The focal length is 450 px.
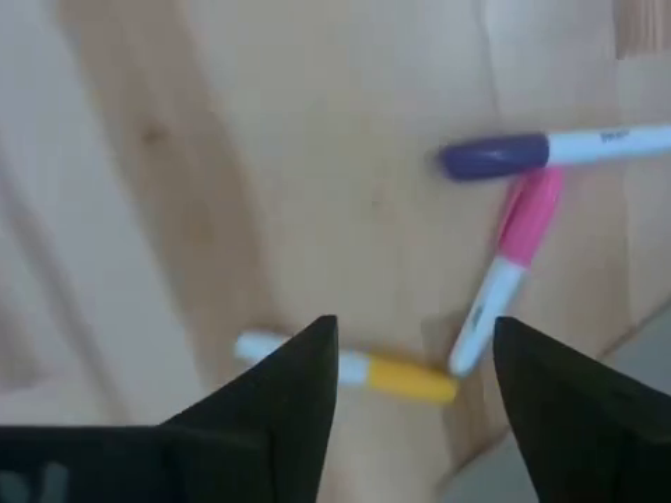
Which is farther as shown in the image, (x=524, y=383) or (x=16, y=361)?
(x=16, y=361)

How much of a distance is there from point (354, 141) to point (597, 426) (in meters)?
0.12

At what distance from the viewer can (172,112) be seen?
0.523 ft

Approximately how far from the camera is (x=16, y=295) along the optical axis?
18.0 centimetres

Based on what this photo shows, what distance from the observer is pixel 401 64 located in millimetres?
154

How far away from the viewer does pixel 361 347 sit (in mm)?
185

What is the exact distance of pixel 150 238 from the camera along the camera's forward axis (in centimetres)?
17.2

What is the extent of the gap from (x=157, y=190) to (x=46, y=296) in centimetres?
6.1

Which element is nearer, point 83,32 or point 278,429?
point 278,429

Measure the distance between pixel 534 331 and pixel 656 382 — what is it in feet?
0.32

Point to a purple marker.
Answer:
(555,147)

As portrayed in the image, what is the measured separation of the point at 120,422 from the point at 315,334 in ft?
0.47

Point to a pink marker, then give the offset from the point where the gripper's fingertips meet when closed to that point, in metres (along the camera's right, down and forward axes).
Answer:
(512, 266), offset (0.049, -0.013, 0.062)

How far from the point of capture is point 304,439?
74 millimetres

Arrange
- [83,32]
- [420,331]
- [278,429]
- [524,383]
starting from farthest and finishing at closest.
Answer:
[420,331] → [83,32] → [524,383] → [278,429]

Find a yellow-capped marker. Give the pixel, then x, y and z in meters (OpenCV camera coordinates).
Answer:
[375, 372], at (0.016, 0.048, 0.178)

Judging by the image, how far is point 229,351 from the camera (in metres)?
0.18

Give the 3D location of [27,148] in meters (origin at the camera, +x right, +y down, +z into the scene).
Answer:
(-0.106, -0.035, 0.164)

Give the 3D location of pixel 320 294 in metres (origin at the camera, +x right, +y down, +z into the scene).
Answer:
(-0.005, 0.017, 0.178)

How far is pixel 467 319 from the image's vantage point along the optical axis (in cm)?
18.0
